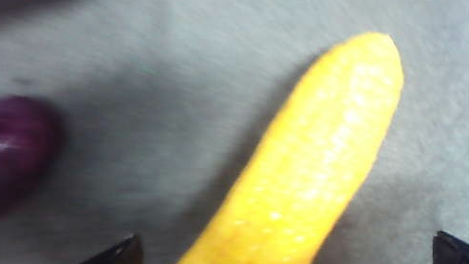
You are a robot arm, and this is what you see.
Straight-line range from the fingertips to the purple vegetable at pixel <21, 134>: 12 cm.
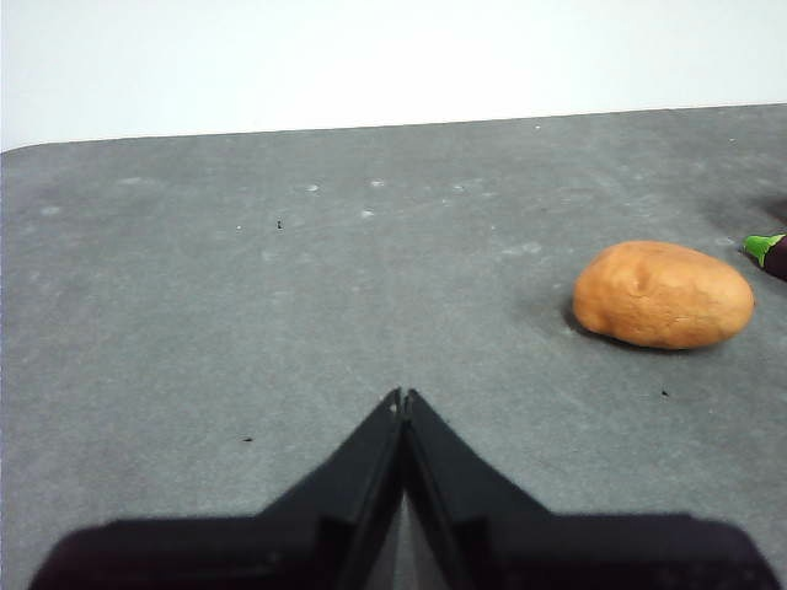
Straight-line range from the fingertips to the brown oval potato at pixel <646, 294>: 22 cm.
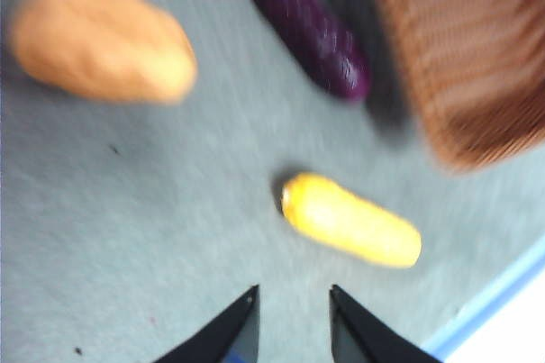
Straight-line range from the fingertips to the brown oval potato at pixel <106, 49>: 17 cm.
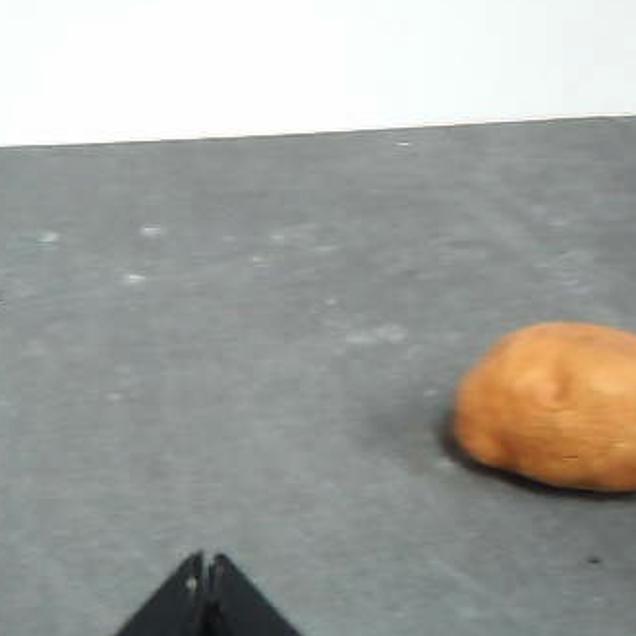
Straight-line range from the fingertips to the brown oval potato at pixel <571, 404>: 22 cm.
